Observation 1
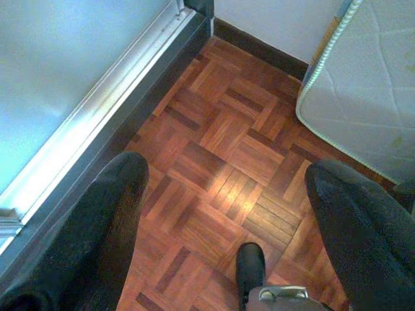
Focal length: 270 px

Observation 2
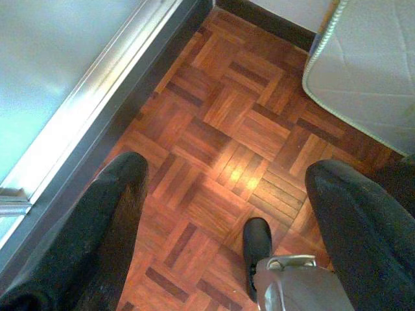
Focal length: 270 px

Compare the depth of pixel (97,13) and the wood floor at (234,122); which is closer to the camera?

Pixel (97,13).

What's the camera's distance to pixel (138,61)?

25.1 in.

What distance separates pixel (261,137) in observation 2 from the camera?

27.4 in.

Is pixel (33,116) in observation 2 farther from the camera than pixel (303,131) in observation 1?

No.

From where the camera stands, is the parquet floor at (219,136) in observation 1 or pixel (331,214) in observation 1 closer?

Pixel (331,214) in observation 1.

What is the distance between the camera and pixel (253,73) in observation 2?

28.8 in.

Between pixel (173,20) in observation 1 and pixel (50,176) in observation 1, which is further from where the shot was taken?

Pixel (173,20) in observation 1.

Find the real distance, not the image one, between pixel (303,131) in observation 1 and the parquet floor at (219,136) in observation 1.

8.9 in.

